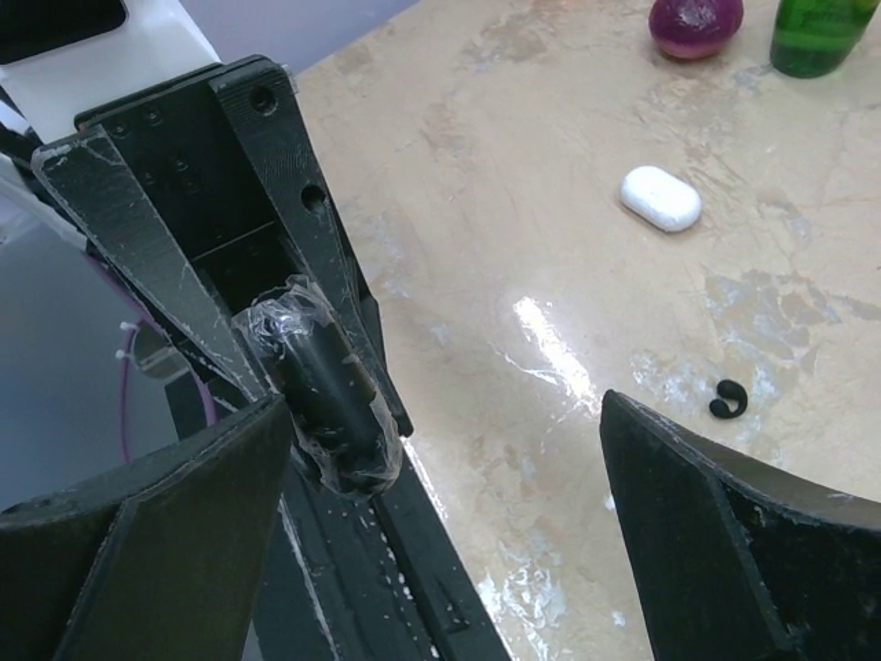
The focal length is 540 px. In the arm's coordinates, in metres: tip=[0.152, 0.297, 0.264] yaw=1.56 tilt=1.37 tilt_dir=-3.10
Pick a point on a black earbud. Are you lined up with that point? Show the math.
Black earbud: at (730, 389)
Going straight down, the gripper lands at: (540, 533)
Offset right in the image: about 0.136 m
Offset up in the image: about 0.085 m
Image right, in the arm's axes = (cos(yaw), sin(yaw)) = (cos(1.56), sin(1.56)) = (0.011, 1.000)
Image up, in the arm's axes = (-sin(yaw), cos(yaw)) = (-1.000, 0.011)
Move = offset right * image right + offset up * image up = 0.136 * (0.011, 1.000) + 0.085 * (-1.000, 0.011) = (-0.084, 0.137) m
Goal = tip + move = (0.152, 0.297) + (-0.084, 0.137) = (0.068, 0.434) m
Length of the move = sqrt((-0.084)^2 + 0.137^2) = 0.161 m
Lined up (within 0.02 m)? 0.161 >= 0.02, so no
